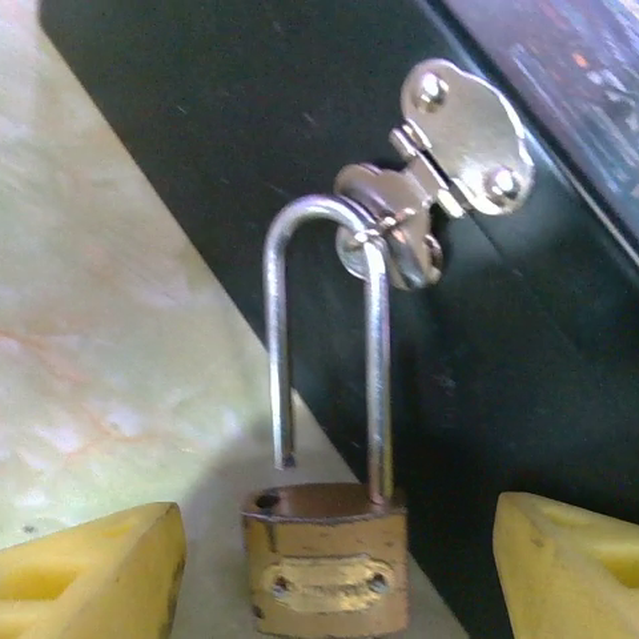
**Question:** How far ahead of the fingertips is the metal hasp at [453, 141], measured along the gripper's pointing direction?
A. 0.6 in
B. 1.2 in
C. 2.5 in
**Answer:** A

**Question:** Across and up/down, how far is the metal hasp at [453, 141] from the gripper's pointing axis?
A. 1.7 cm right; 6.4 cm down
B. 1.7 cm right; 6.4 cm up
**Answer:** B

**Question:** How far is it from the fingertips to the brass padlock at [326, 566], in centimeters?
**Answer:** 0.9 cm.

